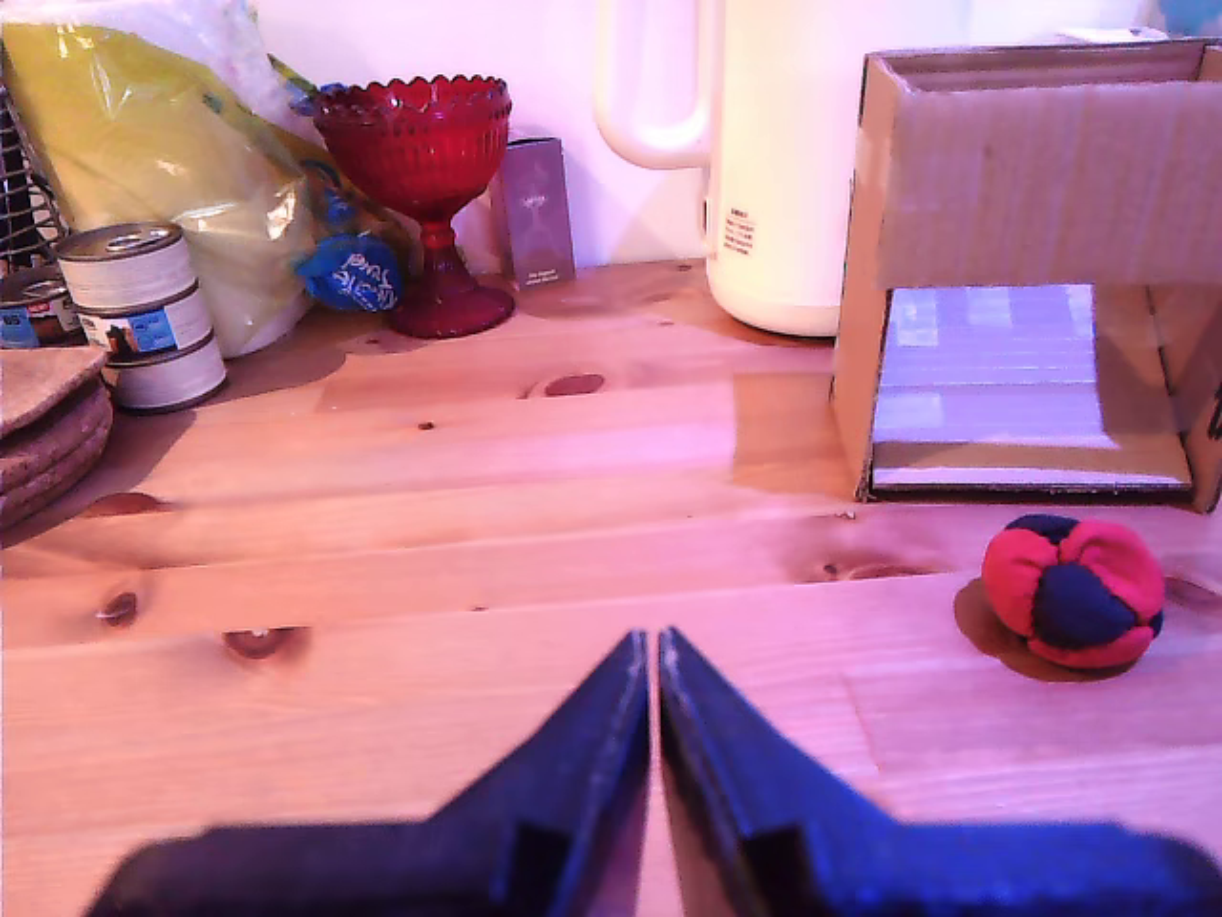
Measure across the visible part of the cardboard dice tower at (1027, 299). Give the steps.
Physical size ≈ 18.3 cm
Endpoints: (1027, 48), (1027, 490)
Apparent size = 490 − 48 = 442 px
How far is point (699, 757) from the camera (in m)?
0.089
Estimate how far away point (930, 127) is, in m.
0.304
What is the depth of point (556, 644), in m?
0.331
